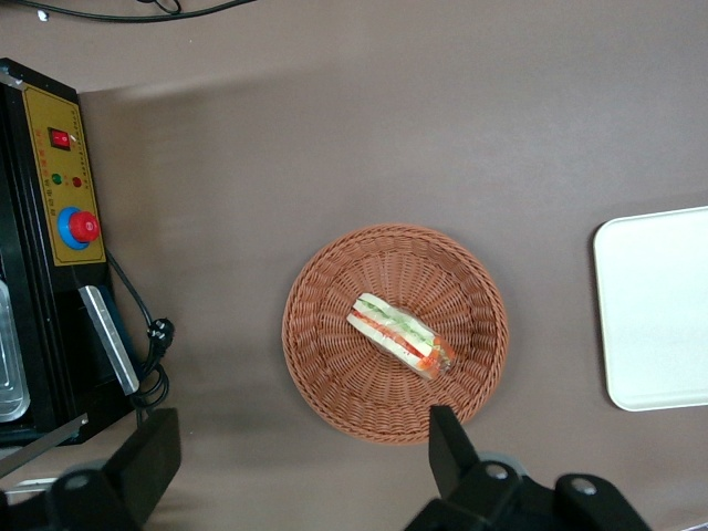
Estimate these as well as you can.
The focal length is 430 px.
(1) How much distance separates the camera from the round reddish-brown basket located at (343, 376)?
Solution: 24.2in.
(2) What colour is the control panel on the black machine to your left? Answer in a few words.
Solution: Golden yellow
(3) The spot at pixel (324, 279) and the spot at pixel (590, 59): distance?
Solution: 18.1in.
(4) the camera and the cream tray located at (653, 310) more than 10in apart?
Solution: Yep.
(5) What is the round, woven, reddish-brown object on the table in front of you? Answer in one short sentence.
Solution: It is a shallow wicker basket.
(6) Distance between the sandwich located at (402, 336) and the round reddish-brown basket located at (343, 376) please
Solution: 5.9in.
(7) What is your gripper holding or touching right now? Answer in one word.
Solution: Nothing
